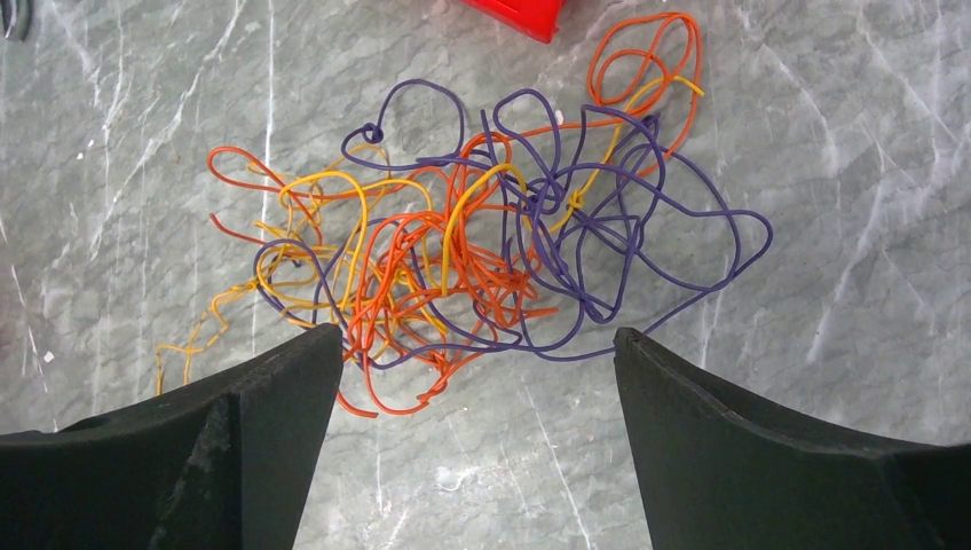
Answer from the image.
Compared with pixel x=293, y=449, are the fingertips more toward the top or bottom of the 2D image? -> Top
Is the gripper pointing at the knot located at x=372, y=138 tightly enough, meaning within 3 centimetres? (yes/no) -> No
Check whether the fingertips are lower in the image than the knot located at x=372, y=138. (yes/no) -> Yes
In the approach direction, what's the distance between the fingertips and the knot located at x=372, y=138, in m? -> 0.113 metres
